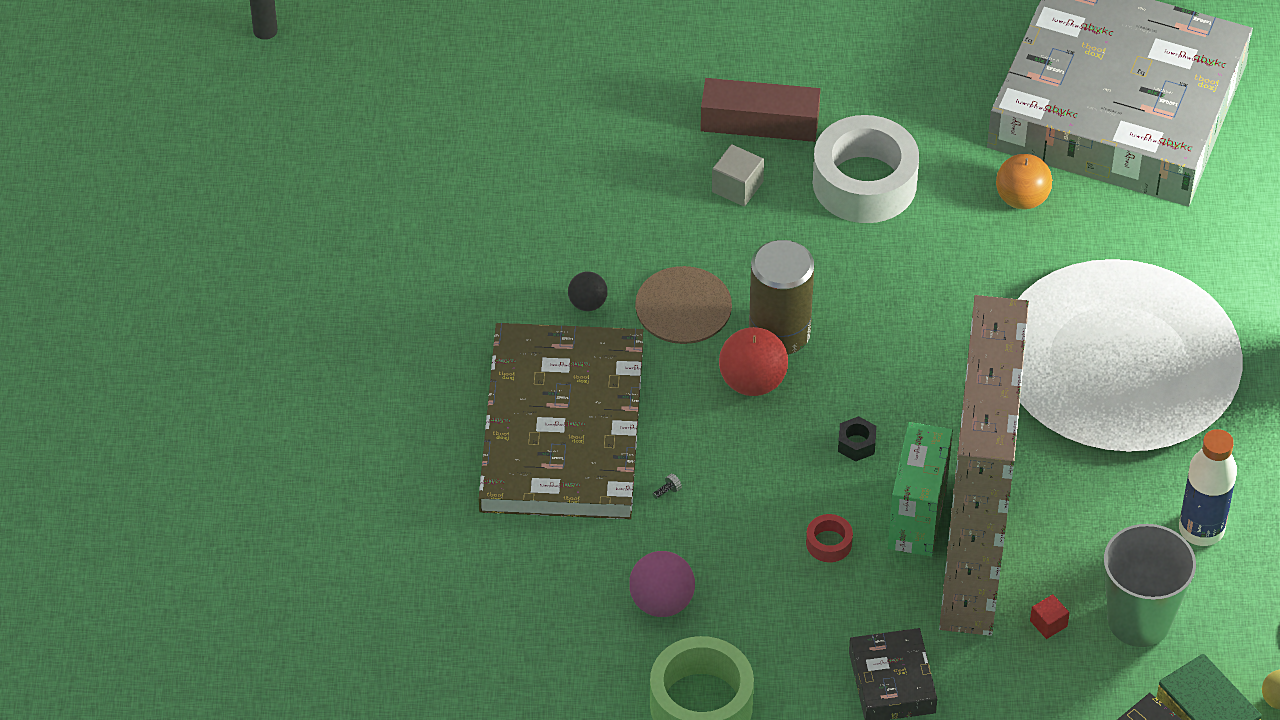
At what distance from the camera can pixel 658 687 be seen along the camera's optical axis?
12.799 feet

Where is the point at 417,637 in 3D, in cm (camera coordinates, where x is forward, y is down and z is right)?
(399.5, 28.0, -22.4)

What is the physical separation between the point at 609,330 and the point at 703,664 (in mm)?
428

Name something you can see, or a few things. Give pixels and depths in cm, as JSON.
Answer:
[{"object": "can", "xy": [782, 292], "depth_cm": 412.3}]

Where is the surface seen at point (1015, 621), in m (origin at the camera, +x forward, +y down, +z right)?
(4.007, 0.265, 0.380)

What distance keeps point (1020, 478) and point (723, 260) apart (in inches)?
16.61

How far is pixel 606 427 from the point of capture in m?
4.124

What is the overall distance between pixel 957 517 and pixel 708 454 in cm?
38.0

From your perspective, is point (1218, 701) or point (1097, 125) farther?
point (1097, 125)

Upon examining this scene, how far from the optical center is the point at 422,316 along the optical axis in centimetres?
424.7

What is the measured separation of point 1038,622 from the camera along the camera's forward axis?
13.089ft

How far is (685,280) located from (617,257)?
0.082 m

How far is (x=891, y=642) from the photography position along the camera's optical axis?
395.7 cm

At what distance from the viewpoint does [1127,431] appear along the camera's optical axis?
13.579ft

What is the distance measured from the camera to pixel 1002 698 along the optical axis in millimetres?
3950

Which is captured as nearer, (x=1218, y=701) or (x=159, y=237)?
(x=1218, y=701)

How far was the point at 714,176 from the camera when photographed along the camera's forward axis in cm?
432.8
